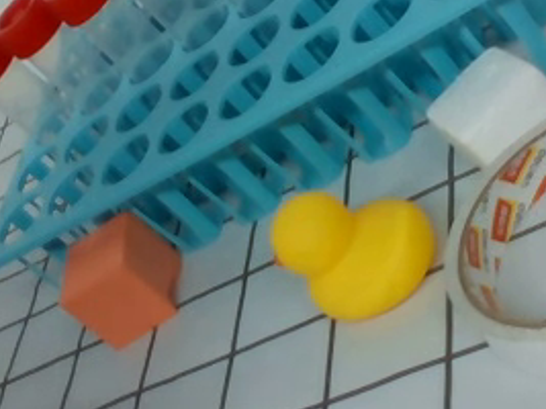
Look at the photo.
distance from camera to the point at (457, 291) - 34.6 cm.
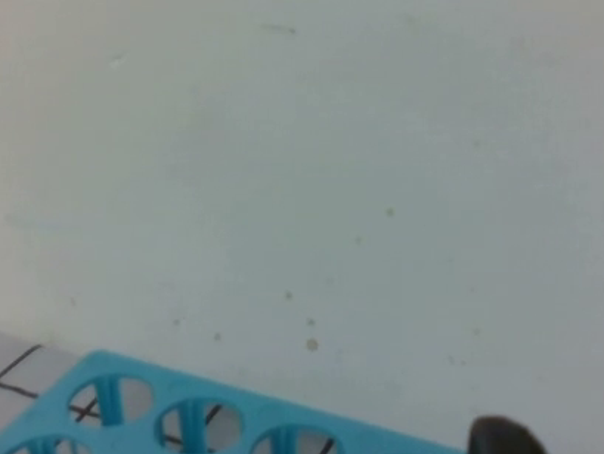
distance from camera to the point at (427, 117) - 23.7 cm.
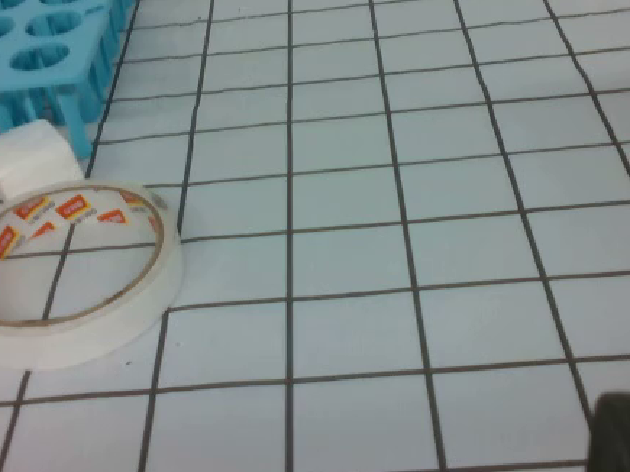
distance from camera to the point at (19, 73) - 35.2 cm.
